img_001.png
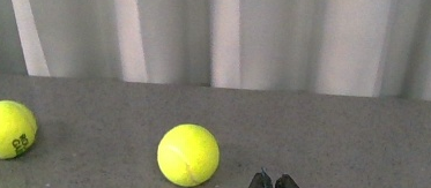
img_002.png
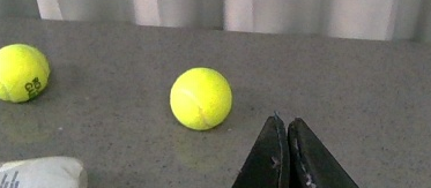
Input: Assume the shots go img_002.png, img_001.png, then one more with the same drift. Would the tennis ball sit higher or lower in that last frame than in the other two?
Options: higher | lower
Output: lower
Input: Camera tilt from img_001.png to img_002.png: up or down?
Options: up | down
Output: down
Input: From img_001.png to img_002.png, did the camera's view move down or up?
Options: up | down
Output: down
